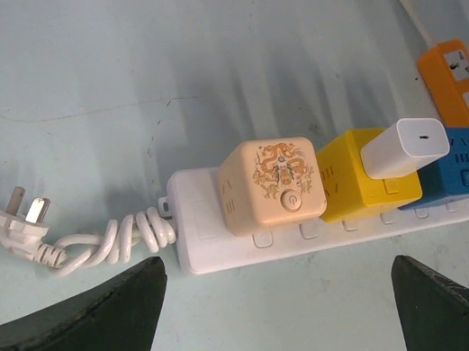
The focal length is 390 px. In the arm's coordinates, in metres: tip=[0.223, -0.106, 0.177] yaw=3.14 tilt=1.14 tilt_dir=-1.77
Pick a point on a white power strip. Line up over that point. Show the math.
White power strip: pixel (213, 251)
Going straight down, the gripper lands at: (195, 283)
Offset right in the picture ~ 0.007 m
Offset up in the picture ~ 0.022 m
Picture right, in the arm's axes = (cos(yaw), sin(yaw)) = (cos(3.14), sin(3.14)) = (-1.000, 0.002)
Picture up, in the arm's axes = (-sin(yaw), cos(yaw)) = (-0.002, -1.000)
Move = offset right * picture right + offset up * picture up = 0.007 * (-1.000, 0.002) + 0.022 * (-0.002, -1.000) = (-0.007, -0.022) m
Goal = tip + move = (0.223, -0.106) + (-0.007, -0.022) = (0.216, -0.128) m
Distance to move = sqrt((-0.007)**2 + (-0.022)**2) = 0.023 m
Lined up already (within 0.02 m)? 0.023 >= 0.02, so no
